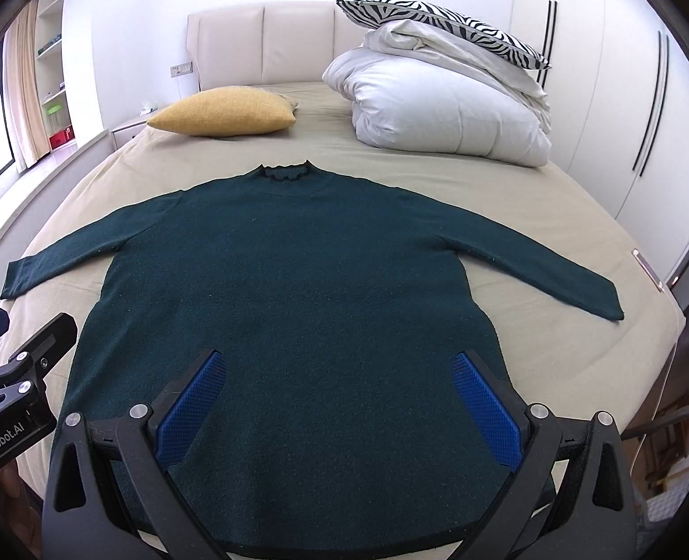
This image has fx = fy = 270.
(1) What's the distance from my viewpoint to point x=138, y=332? Answer in a sentence.
Solution: That's 0.227 meters.
(2) Out of point x=314, y=168 and point x=272, y=435, which one is the farther away? Answer in a sentence.
Solution: The farther one is point x=314, y=168.
(3) Determine whether point x=461, y=201 is positioned farther from the camera than point x=189, y=275. Yes or no?
Solution: Yes.
